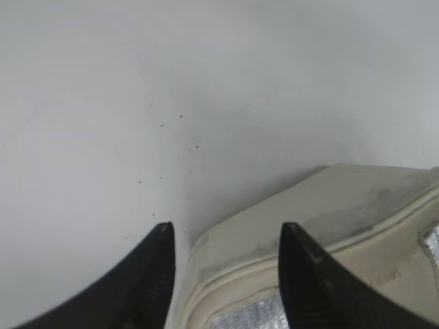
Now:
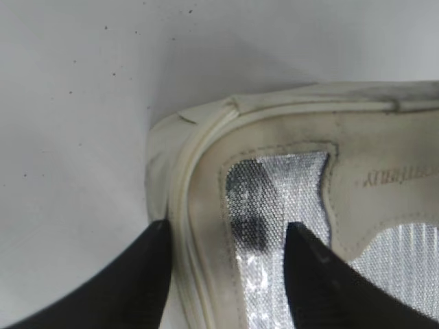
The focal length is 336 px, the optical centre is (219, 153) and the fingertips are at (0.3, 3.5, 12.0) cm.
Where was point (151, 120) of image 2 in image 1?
[190, 239]
